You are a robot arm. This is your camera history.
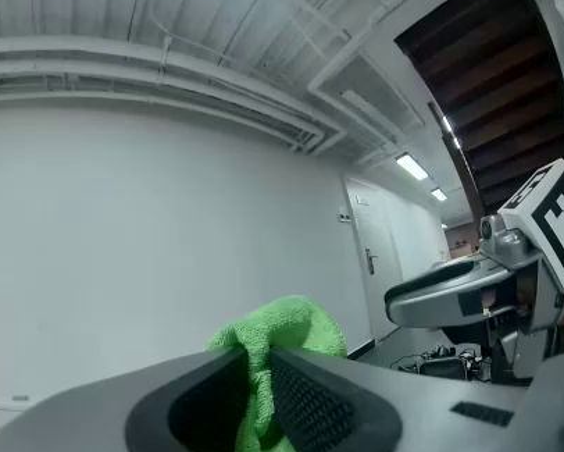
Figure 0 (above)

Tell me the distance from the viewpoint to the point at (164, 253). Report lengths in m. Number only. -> 1.13
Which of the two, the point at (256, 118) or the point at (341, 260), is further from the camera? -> point at (341, 260)
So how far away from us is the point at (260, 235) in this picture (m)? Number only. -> 1.59
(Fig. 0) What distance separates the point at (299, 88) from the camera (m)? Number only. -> 1.85
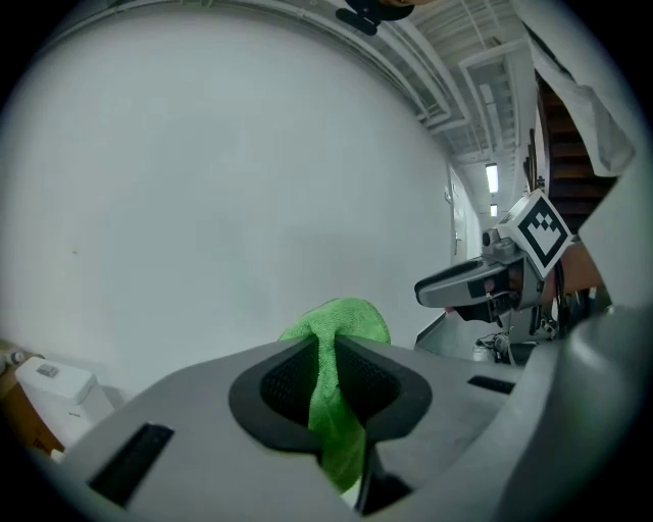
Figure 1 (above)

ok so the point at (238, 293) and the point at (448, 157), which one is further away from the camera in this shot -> point at (448, 157)
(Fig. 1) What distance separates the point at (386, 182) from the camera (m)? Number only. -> 0.78
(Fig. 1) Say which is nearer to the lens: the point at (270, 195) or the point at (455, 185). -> point at (270, 195)
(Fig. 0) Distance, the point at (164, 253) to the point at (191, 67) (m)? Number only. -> 1.22
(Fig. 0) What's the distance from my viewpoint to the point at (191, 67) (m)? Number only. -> 1.13
